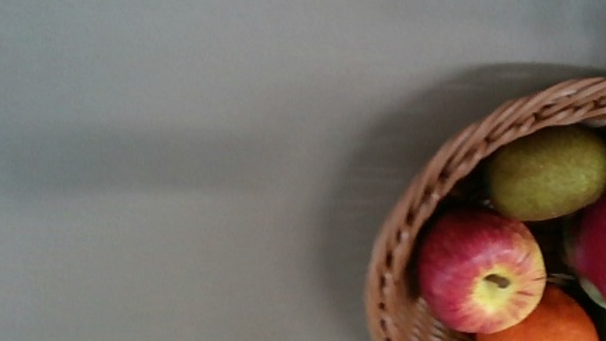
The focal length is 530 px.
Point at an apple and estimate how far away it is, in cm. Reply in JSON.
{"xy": [481, 275], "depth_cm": 28.2}
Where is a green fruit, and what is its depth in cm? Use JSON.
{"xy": [549, 173], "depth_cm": 26.5}
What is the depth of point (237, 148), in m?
0.318
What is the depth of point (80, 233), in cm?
33.4
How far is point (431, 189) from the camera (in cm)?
27.1
